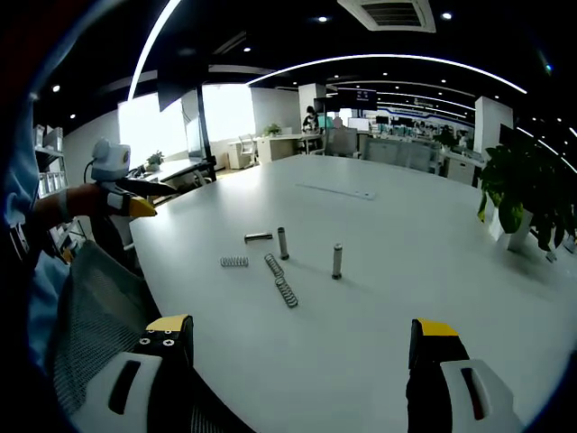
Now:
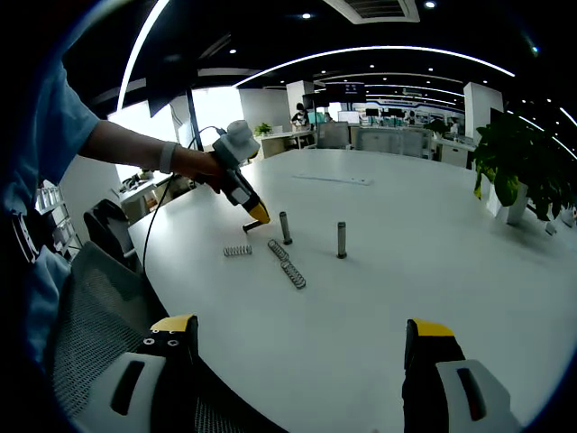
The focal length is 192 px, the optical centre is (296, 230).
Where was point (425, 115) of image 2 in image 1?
[434, 126]
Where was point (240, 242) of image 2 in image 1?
[238, 252]
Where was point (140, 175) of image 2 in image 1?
[146, 167]
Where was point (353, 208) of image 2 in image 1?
[354, 225]
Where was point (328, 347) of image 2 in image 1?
[314, 367]
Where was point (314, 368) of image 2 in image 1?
[298, 385]
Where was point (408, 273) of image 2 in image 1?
[401, 299]
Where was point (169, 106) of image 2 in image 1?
[179, 101]
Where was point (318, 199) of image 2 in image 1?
[320, 212]
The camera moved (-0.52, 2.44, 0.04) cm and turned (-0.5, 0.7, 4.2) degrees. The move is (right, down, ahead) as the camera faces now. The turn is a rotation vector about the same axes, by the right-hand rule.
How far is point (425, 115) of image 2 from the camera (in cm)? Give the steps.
In image 1: (434, 126)
Lens distortion: too large to triangulate
Depth ~ 388.5 cm
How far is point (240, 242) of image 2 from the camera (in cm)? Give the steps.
In image 1: (238, 252)
Lens distortion: small
Corrected for the turn = (238, 252) rotated by (0.5, -0.7, -4.2) degrees = (237, 255)
Shift in y = 255 - 242 = 13 px
Pixels from centre = 255 - 230 = 25 px
Depth = (focal length * move down - pixels from centre * move ahead) / shift = (192 * 2.44 - 25 * 0.04) / 13 = (468.48 - 1) / 13 = 467.48 / 13 = 36.0 cm
